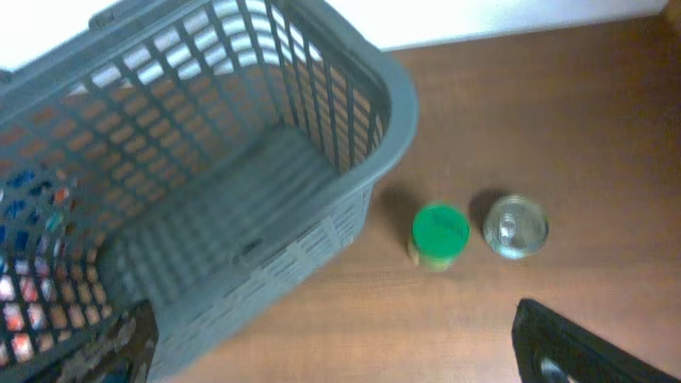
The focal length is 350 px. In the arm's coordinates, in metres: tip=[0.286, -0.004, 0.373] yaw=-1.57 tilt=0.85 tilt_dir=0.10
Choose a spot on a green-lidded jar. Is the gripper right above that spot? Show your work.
Green-lidded jar: pixel (441, 229)
Where the gripper would land: (369, 336)
Offset right in the picture ≈ 0.089 m
Offset up in the picture ≈ 0.117 m
Picture right, in the arm's axes = (cos(yaw), sin(yaw)) = (cos(-1.57), sin(-1.57)) = (0.001, -1.000)
Picture up, in the arm's axes = (-sin(yaw), cos(yaw)) = (1.000, 0.001)
Move = offset right × picture right + offset up × picture up = 0.089 × (0.001, -1.000) + 0.117 × (1.000, 0.001) = (0.117, -0.089) m
Goal = tip + move = (0.286, -0.004) + (0.117, -0.089) = (0.403, -0.093) m
Distance to move = √(0.117² + (-0.089)²) = 0.147 m
Lined up (within 0.02 m)? 0.147 ≥ 0.02, so no
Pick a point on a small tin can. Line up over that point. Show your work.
Small tin can: pixel (516, 222)
Where the gripper would land: (369, 336)
Offset right in the picture ≈ 0.196 m
Offset up in the picture ≈ 0.138 m
Picture right, in the arm's axes = (cos(yaw), sin(yaw)) = (cos(-1.57), sin(-1.57)) = (0.001, -1.000)
Picture up, in the arm's axes = (-sin(yaw), cos(yaw)) = (1.000, 0.001)
Move = offset right × picture right + offset up × picture up = 0.196 × (0.001, -1.000) + 0.138 × (1.000, 0.001) = (0.138, -0.196) m
Goal = tip + move = (0.286, -0.004) + (0.138, -0.196) = (0.424, -0.200) m
Distance to move = √(0.138² + (-0.196)²) = 0.240 m
Already lined up (within 0.02 m)? 0.240 ≥ 0.02, so no
